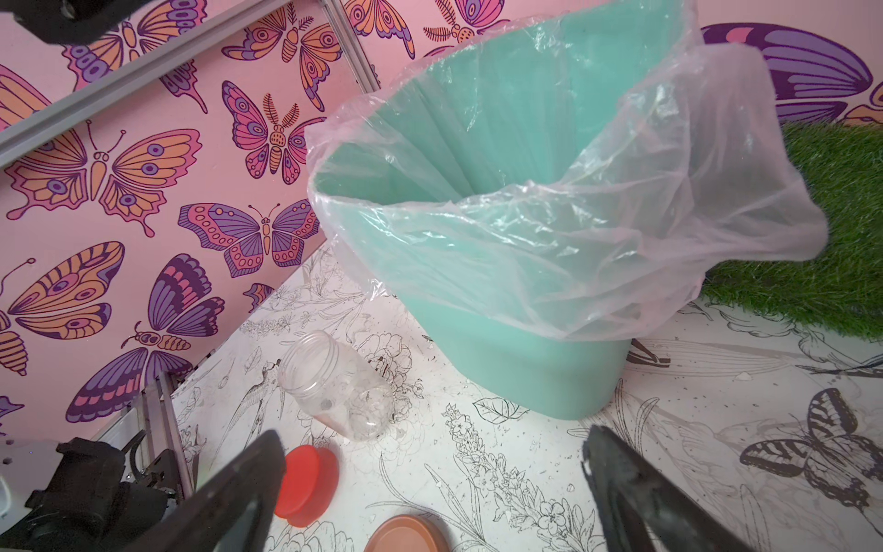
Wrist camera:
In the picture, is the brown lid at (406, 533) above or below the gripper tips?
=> below
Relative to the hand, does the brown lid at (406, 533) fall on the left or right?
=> left
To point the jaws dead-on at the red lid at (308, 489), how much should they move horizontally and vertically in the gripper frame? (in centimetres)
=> left 13.3, down 24.9
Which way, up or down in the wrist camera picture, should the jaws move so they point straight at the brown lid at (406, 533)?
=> down
